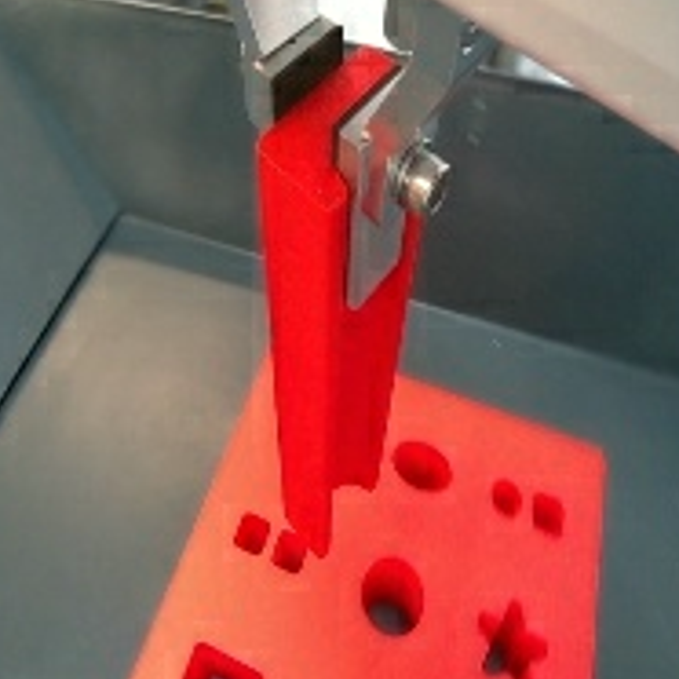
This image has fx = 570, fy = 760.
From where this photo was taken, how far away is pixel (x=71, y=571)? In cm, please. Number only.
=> 37.1
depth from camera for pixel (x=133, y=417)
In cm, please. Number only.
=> 43.3
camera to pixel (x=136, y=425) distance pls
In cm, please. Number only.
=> 43.0
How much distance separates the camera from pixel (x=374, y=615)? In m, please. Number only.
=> 0.351
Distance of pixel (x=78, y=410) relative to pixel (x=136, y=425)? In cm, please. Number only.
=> 5.0
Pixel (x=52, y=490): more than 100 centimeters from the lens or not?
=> No
